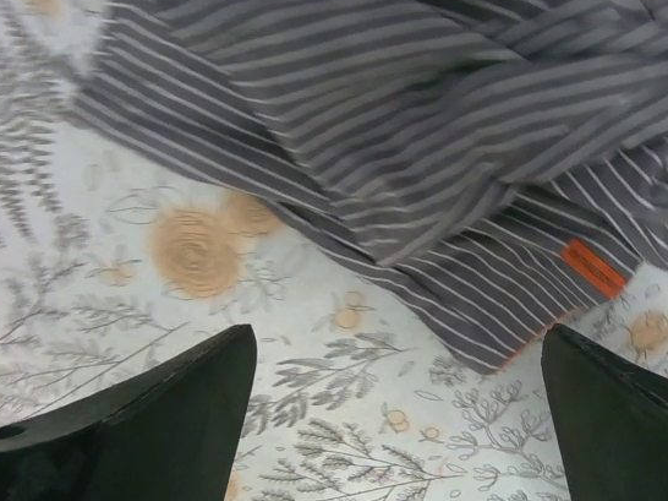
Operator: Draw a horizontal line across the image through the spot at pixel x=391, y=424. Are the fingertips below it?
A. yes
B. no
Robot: B
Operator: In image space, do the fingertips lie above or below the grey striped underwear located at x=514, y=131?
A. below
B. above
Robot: A
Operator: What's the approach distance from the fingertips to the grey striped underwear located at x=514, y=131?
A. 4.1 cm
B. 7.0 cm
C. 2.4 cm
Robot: B
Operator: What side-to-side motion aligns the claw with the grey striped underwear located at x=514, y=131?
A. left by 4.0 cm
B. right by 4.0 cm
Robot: B
